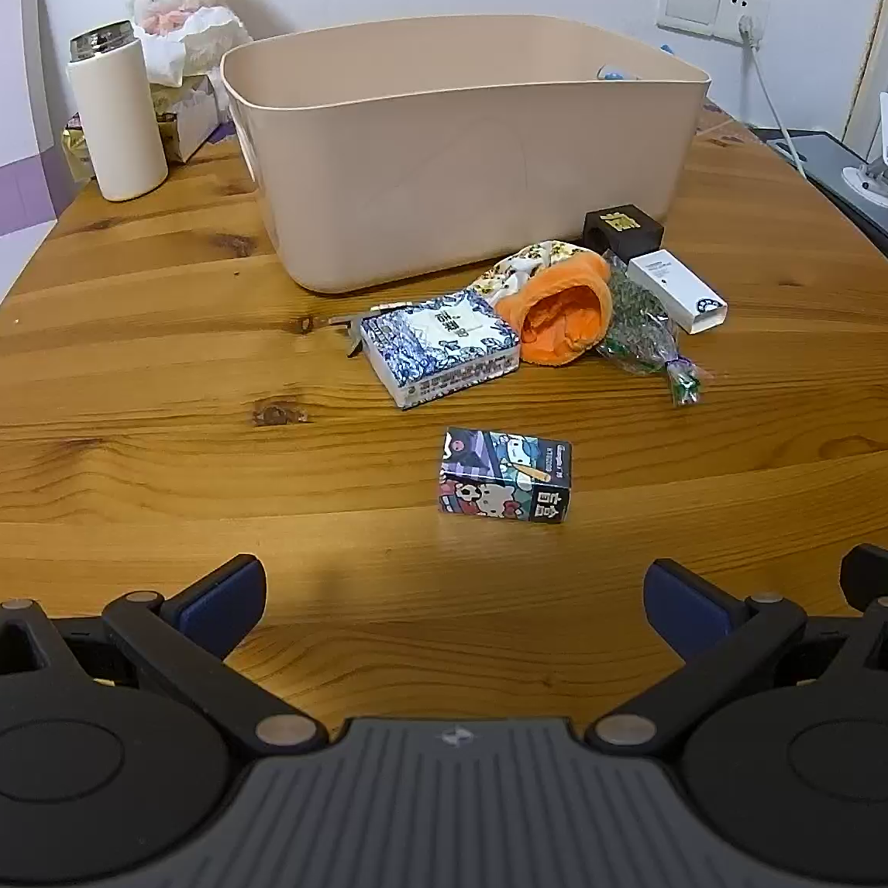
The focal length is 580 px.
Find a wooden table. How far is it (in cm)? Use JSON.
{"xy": [147, 421], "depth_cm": 25.9}
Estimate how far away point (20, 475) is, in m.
0.23
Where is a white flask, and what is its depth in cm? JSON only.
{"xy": [118, 123], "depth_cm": 36.2}
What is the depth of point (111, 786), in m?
0.04
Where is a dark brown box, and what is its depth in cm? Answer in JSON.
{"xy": [624, 228], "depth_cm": 32.4}
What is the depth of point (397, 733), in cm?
5.9
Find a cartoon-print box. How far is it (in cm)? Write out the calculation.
Location: (505, 476)
Edge pixels: (440, 469), (571, 482)
Size in pixels = √((571 - 440)² + (482 - 469)²) = 132 px
Physical size ≈ 5.0 cm
Distance from the camera = focal length × physical size / size in pixels = 580 × 5.0 / 132 = 22.0 cm
